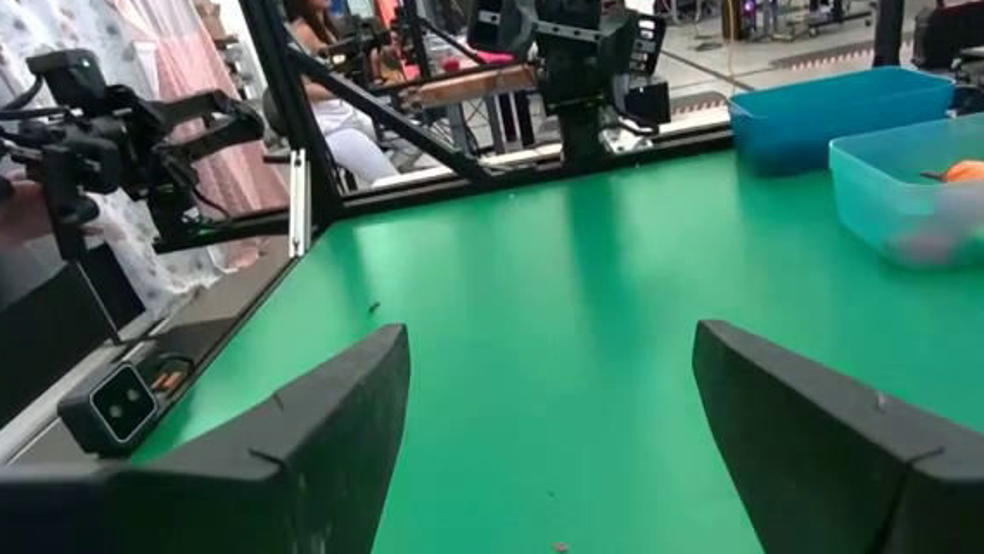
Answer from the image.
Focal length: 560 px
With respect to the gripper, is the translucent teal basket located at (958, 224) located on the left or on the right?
Right
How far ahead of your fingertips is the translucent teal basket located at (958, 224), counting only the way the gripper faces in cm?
About 25.8 cm
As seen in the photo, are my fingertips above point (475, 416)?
Yes
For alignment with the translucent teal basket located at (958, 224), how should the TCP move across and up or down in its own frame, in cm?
Right by 30.1 cm, then down by 5.3 cm
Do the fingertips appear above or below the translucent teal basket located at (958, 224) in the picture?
Below
